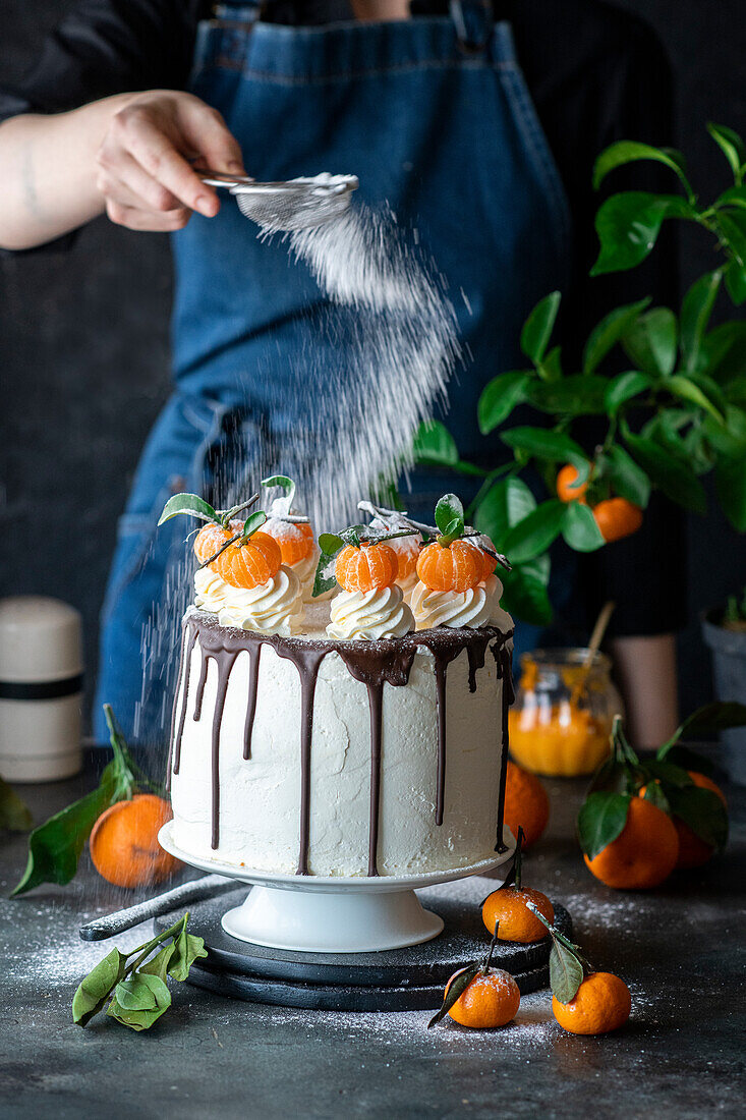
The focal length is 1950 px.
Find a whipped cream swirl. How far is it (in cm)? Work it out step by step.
Position in the image: (253, 603)
Opposite edges: (196, 594), (302, 609)
Size in the image = sqrt((302 - 196)**2 + (609 - 594)**2) = 107 px
Real size ~ 5.4 cm
Distance = focal length * real size / size in the image = 1950 * 5.4 / 107 = 98.4 cm
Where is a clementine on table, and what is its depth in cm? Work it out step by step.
Position in the image: (638, 850)
Opposite edges: (609, 886), (667, 816)
Size in the image = sqrt((667 - 609)**2 + (886 - 816)**2) = 91 px
Real size ~ 5.2 cm
Distance = focal length * real size / size in the image = 1950 * 5.2 / 91 = 111.4 cm
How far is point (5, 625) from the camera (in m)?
1.361
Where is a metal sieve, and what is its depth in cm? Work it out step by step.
Position in the image: (287, 200)
Opposite edges: (202, 180), (348, 203)
Size in the image = sqrt((348 - 202)**2 + (203 - 180)**2) = 148 px
Real size ~ 8.9 cm
Distance = focal length * real size / size in the image = 1950 * 8.9 / 148 = 117.3 cm
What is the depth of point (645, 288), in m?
1.565
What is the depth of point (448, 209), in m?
1.526
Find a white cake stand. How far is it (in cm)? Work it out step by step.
Position in the image: (333, 905)
Opposite edges: (162, 844), (498, 885)
Size in the image = sqrt((498 - 162)**2 + (885 - 844)**2) = 338 px
Real size ~ 17.5 cm
Distance = focal length * real size / size in the image = 1950 * 17.5 / 338 = 101.0 cm
